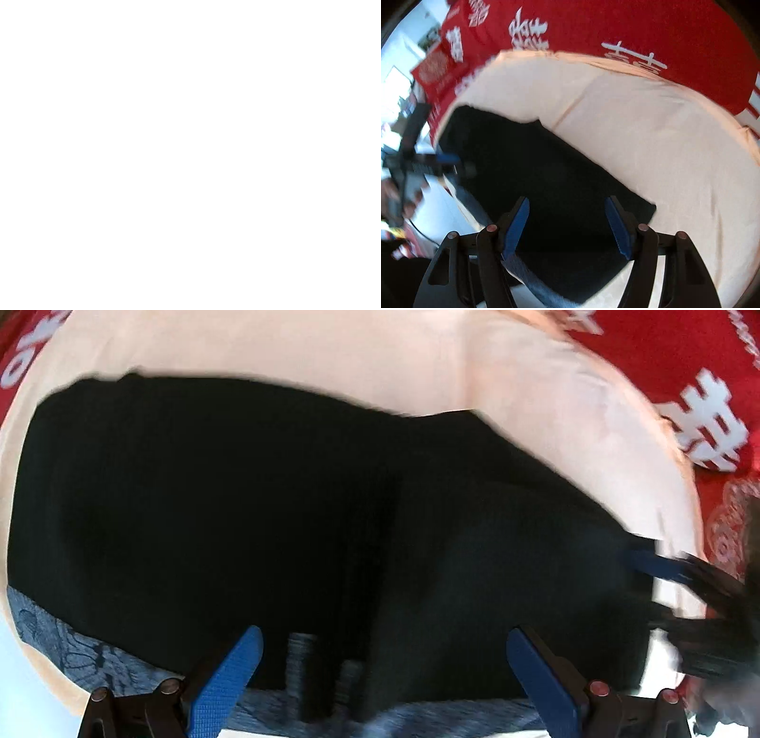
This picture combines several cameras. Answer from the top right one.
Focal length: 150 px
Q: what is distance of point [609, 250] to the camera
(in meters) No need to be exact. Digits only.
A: 0.15
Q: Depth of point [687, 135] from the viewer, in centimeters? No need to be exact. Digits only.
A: 18
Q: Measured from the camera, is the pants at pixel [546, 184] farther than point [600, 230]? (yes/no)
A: yes
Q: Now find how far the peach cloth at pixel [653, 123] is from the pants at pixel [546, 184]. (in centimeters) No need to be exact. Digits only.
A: 19
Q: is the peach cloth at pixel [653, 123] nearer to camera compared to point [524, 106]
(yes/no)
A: yes
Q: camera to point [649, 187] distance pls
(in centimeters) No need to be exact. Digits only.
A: 17
